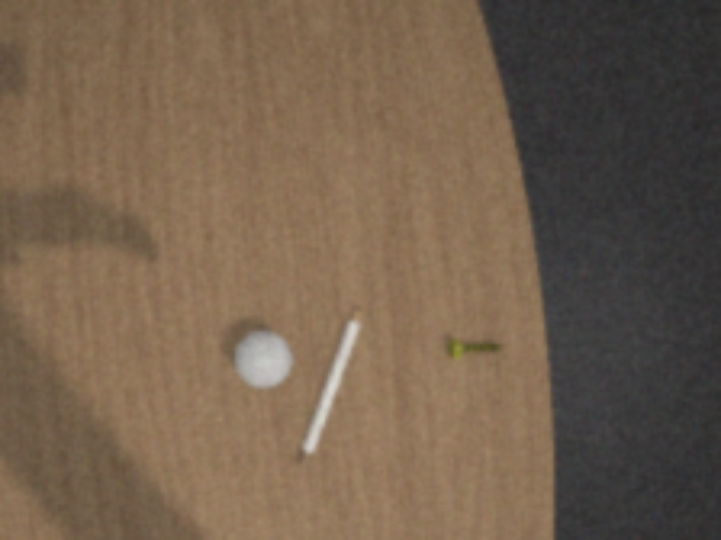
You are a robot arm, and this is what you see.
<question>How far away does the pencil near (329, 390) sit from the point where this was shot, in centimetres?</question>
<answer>In this image, the depth of the pencil near (329, 390) is roughly 40.2 centimetres.</answer>
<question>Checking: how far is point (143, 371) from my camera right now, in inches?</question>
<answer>In camera coordinates, point (143, 371) has a depth of 15.2 inches.</answer>
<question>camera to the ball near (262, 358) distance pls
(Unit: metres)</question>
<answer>In camera coordinates, the ball near (262, 358) has a depth of 0.365 metres.</answer>
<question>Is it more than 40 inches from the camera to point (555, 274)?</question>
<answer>yes</answer>
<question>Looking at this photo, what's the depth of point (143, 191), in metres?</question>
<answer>Looking through the camera, point (143, 191) is about 0.409 metres away.</answer>
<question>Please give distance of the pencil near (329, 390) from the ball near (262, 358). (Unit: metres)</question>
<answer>The distance of the pencil near (329, 390) from the ball near (262, 358) is about 0.063 metres.</answer>
